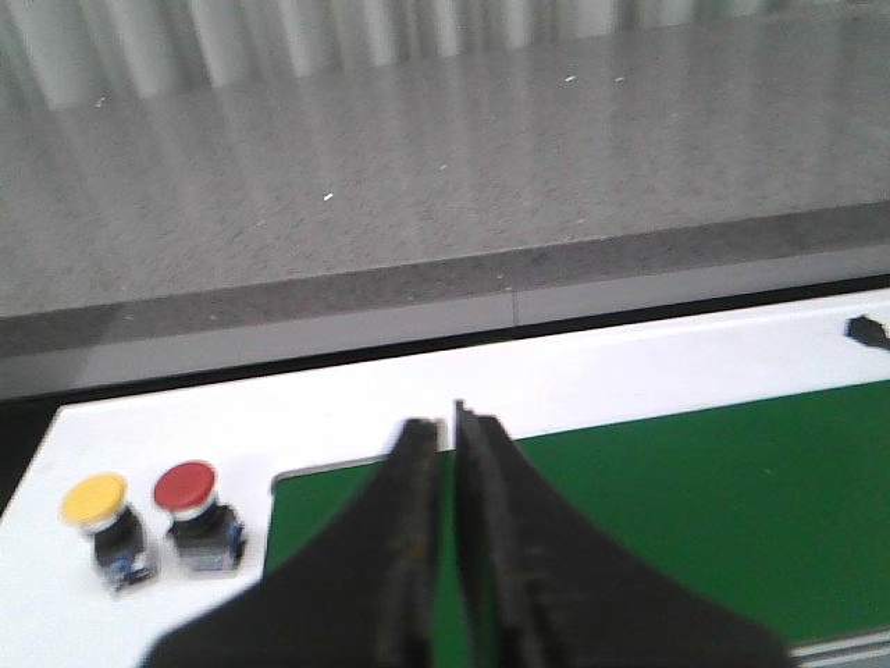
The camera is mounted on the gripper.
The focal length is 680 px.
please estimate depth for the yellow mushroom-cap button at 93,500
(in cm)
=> 42.1 centimeters
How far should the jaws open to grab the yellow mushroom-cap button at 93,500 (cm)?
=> 3.6 centimeters
